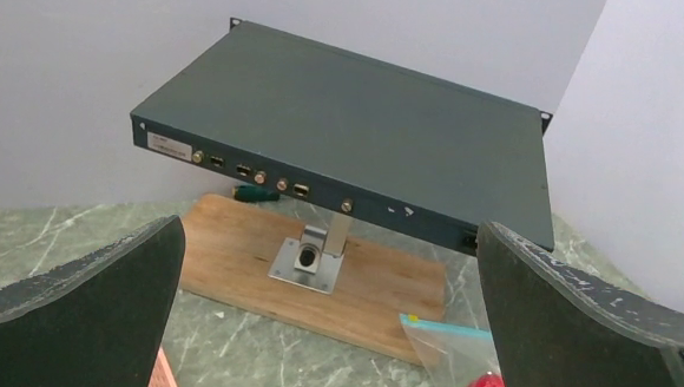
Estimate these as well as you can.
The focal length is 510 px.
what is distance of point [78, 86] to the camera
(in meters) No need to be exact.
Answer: ~0.72 m
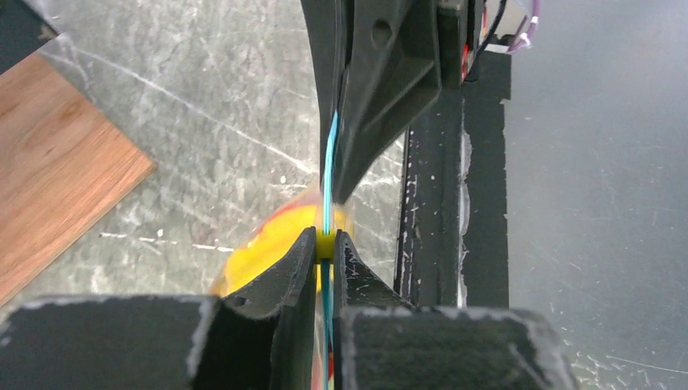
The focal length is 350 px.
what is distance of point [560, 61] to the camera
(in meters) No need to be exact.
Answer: ~0.45 m
